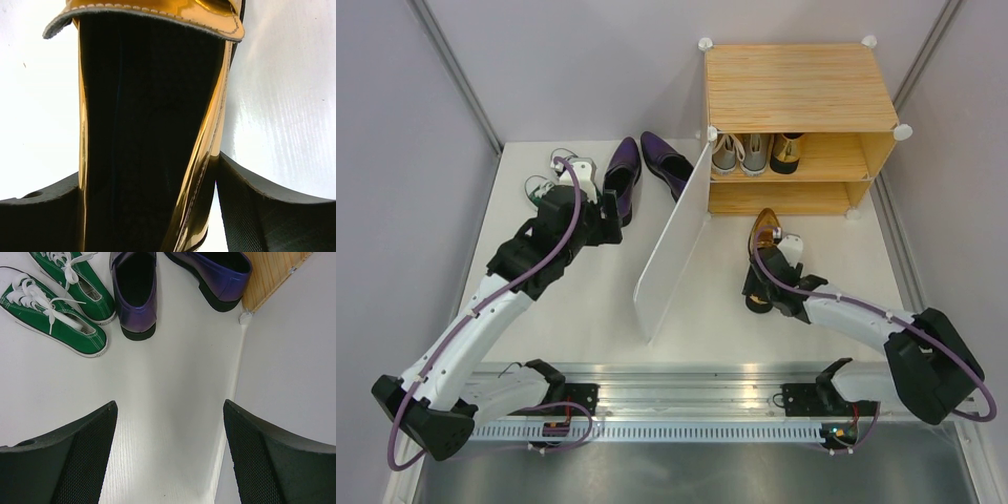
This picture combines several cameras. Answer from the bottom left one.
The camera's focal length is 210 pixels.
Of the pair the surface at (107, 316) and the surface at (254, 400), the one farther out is the surface at (107, 316).
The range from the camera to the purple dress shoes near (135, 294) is 37.0 centimeters.
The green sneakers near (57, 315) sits 35.1 centimeters from the camera.
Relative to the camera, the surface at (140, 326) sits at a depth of 37.5 centimeters.
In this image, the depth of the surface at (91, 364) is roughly 41.0 centimeters.
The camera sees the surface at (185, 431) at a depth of 40.7 centimeters.
